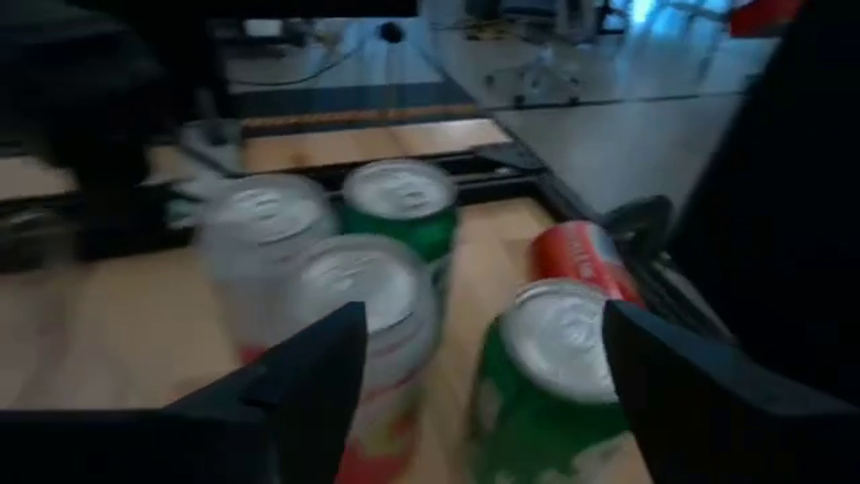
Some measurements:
The left/right gap between the gripper fingers and the tipped red can seen at (x=581, y=253) measures 8.6 centimeters right.
Relative to the gripper's fingertips, the white can seen at (x=390, y=352) is positioned 2.7 centimeters left, 4.0 centimeters down and 4.4 centimeters forward.
Distance from the claw tips to the green can seen at (x=550, y=369) is estimated at 5.8 centimeters.
The tipped red can seen at (x=581, y=253) appears at a camera distance of 28.9 centimeters.
